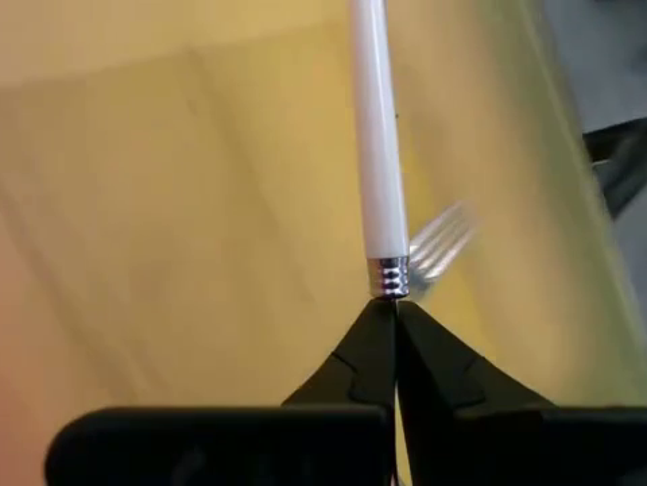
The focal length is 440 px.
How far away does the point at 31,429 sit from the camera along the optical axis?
0.374 ft

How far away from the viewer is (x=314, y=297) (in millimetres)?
158

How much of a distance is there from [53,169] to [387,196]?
93 mm

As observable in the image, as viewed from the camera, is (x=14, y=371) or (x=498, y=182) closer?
(x=14, y=371)

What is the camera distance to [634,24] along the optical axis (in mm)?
2097

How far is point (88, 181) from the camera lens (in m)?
0.128

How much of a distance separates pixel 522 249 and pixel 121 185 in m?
0.156

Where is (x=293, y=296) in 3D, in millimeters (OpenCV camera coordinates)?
(-10, 19, 155)

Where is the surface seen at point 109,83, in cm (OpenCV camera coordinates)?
(-6.4, -4.8, 13.4)

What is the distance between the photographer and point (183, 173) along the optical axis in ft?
0.465

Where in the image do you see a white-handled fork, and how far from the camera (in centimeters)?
(372, 135), 9.6 centimeters

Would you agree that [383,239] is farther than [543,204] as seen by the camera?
No

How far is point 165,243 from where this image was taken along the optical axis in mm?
136

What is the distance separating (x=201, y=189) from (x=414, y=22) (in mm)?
133

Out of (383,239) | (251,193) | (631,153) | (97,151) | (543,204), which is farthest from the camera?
(631,153)

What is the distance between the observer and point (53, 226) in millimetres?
122

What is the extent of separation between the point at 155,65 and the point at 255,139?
3.8cm

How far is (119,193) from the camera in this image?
132mm
